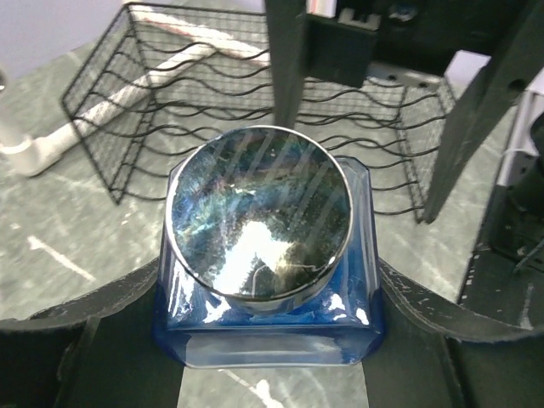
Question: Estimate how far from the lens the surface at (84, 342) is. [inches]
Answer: 2.6

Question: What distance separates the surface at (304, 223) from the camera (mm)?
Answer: 87

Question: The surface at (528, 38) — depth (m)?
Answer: 0.151

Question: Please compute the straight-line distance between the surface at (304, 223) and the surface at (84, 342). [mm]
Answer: 50

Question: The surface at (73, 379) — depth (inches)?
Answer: 2.5

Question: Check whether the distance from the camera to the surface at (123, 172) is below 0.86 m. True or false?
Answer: true

